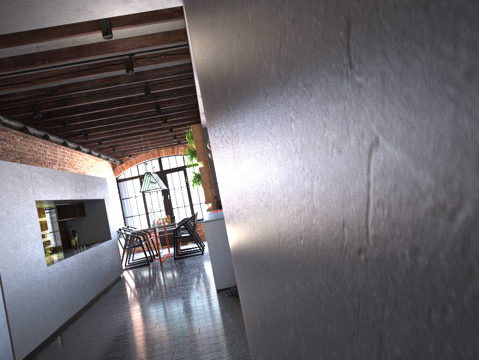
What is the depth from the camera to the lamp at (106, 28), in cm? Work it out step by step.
Edge pixels: (105, 18), (108, 39)
Real span across the line of sight ≈ 17.6 cm
Span in pixels = sqrt((108 - 105)^2 + (39 - 18)^2) = 21 px
Focal length ≈ 410 px
Distance = focal length * real span / span in pixels = 410 * 17.6 / 21 = 343.6 cm
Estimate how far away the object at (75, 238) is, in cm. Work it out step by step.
Edge pixels: (71, 225), (74, 245)
Real span across the line of sight ≈ 34.9 cm
Span in pixels = sqrt((74 - 71)^2 + (245 - 225)^2) = 20 px
Distance = focal length * real span / span in pixels = 410 * 34.9 / 20 = 715.5 cm
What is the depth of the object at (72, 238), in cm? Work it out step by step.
Edge pixels: (71, 225), (75, 248)
Real span across the line of sight ≈ 37.6 cm
Span in pixels = sqrt((75 - 71)^2 + (248 - 225)^2) = 23 px
Distance = focal length * real span / span in pixels = 410 * 37.6 / 23 = 670.3 cm
